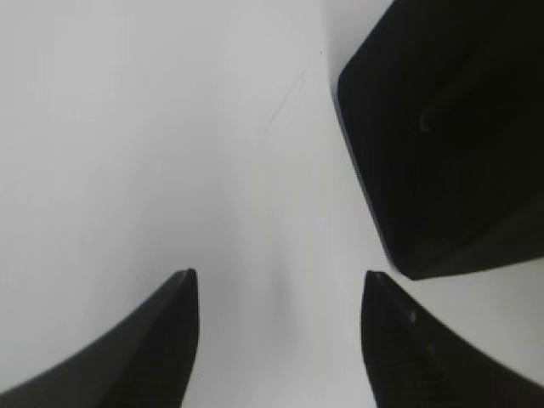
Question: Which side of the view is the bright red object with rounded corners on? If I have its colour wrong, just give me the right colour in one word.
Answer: Black

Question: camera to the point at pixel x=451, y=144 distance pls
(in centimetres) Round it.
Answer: 20 centimetres

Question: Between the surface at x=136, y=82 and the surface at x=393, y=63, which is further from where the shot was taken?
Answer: The surface at x=136, y=82

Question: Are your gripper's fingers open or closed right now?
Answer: They are open, with a clear gap between them.

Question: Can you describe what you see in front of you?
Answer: I see a plain, pale surface with a few faint marks on it. A dark object with rounded corners is at the upper right, partly cut off by the edge of the view. My two gripper fingers show at the bottom, with nothing between them.

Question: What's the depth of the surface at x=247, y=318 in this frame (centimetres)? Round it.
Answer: 26 centimetres

